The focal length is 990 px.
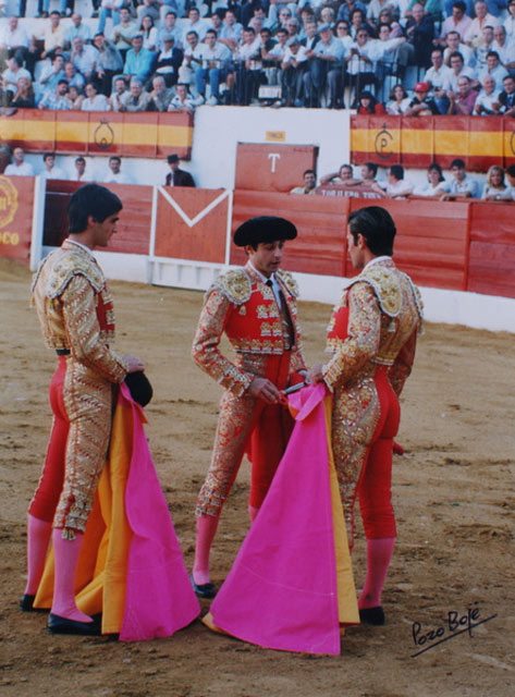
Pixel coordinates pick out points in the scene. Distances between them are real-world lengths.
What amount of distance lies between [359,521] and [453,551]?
47 centimetres

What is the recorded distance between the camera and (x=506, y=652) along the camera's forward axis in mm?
2658

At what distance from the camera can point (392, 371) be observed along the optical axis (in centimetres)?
294

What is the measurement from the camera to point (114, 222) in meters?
2.78

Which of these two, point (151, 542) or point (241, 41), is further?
point (241, 41)

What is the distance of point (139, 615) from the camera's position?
2.67 metres

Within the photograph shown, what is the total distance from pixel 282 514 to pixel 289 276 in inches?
32.9

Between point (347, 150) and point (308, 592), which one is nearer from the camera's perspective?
point (308, 592)

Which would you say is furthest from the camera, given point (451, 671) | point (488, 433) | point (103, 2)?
point (103, 2)

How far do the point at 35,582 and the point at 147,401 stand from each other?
24.0 inches

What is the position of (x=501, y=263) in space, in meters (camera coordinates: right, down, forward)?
(2.29, -0.80, 9.31)

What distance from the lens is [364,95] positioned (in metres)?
12.1

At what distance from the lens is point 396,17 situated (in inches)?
475

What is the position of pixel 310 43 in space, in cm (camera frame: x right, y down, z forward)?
(67, -383, 1245)

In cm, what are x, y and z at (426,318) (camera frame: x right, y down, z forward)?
(166, -29, 976)

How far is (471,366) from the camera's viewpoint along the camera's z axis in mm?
7445

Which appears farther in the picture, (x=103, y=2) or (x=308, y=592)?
(x=103, y=2)

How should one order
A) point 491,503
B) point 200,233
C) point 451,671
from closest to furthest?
point 451,671
point 491,503
point 200,233

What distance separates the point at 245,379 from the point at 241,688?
36.6 inches

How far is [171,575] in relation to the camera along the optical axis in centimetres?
278

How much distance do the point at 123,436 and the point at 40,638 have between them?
578mm

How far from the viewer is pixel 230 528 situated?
371 centimetres

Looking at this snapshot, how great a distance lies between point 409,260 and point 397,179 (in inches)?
40.8
